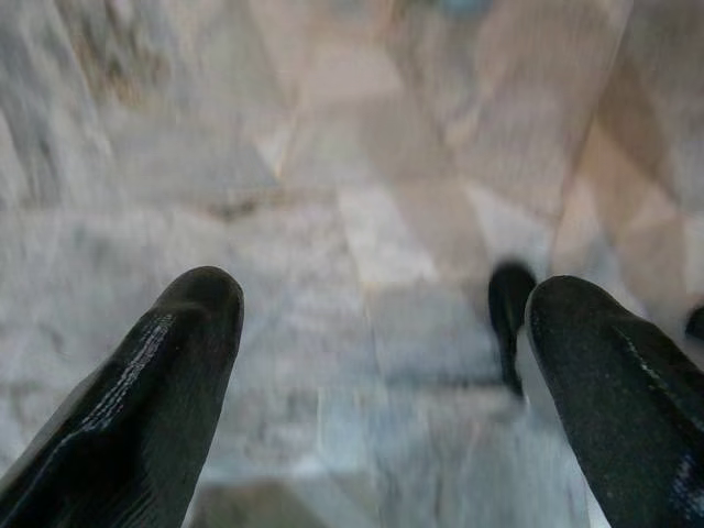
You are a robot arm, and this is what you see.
### Length of the straight line joining pixel (604,371) and pixel (443,464)? I need it in inches.
26.8

### I need to know: is pixel (559,171) nearer the camera than pixel (160,179) is? (yes/no)
yes

### Tell which is farther away: pixel (604,371) or pixel (680,330).
pixel (680,330)

### Is pixel (350,28) less than 10 in out from the lens? (yes/no)
no

### Check whether the distance from the camera to pixel (609,111) is below 10 in. (yes/no)
no

